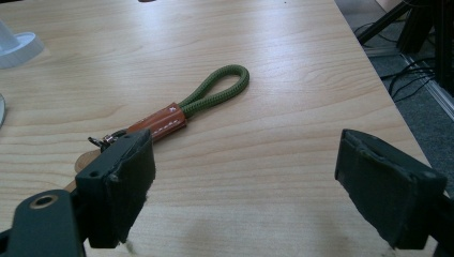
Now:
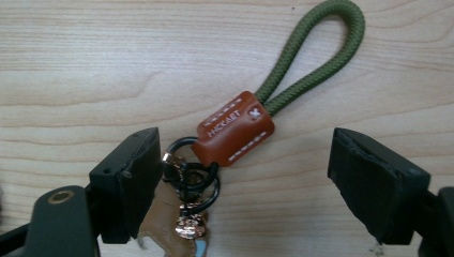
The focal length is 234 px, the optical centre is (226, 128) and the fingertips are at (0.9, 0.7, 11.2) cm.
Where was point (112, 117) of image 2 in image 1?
[86, 127]
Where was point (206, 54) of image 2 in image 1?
[155, 94]
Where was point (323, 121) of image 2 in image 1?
[226, 122]
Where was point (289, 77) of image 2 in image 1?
[202, 98]
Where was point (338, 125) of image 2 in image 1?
[236, 124]
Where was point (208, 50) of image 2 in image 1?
[158, 93]
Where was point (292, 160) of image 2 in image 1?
[200, 146]
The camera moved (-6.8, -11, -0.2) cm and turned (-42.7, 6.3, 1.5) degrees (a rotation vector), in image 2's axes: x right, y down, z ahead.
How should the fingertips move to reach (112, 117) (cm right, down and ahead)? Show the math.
Same point in image 1: (86, 127)
Lens distortion: small
Without the rotation = (86, 127) rotated by (42.7, -6.3, -1.5) degrees = (-19, -95)
Shift in y = -95 - 117 = -212 px
Pixels from centre = -95 - 128 = -223 px
Depth = (focal length * move down - pixels from centre * move ahead) / shift = (234 * (-11) - (-223) * (-0.2)) / (-212) = (-2574 - 44.6) / (-212) = -2618.6 / (-212) = 12.4 cm
Right of the camera = (x - centre x) * depth / focal length = (112 - 226) * 12.4 / 234 = -6.0 cm
Down from the camera = (y - centre y) * depth / focal length = (117 - 128) * 12.4 / 234 = -0.6 cm
From the fingertips = (right, down, depth) - fingertips = (-6.0, -0.6, 12.4) - (0.9, 0.7, 11.2) = (-6.9, -1.3, 1.2) cm
If I closed now, would that point be between the fingertips? no
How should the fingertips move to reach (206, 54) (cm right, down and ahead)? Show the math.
Same point in image 1: (155, 94)
Lens distortion: small
Without the rotation = (155, 94) rotated by (42.7, -6.3, -1.5) degrees = (68, -168)
Shift in y = -168 - 54 = -222 px
Pixels from centre = -168 - 128 = -296 px
Depth = (focal length * move down - pixels from centre * move ahead) / shift = (234 * (-11) - (-296) * (-0.2)) / (-222) = (-2574 - 59.2) / (-222) = -2633.2 / (-222) = 11.9 cm
Right of the camera = (x - centre x) * depth / focal length = (206 - 226) * 11.9 / 234 = -1.0 cm
Down from the camera = (y - centre y) * depth / focal length = (54 - 128) * 11.9 / 234 = -3.8 cm
From the fingertips = (right, down, depth) - fingertips = (-1.0, -3.8, 11.9) - (0.9, 0.7, 11.2) = (-1.9, -4.5, 0.7) cm
If I closed now, would that point be between the fingertips? no
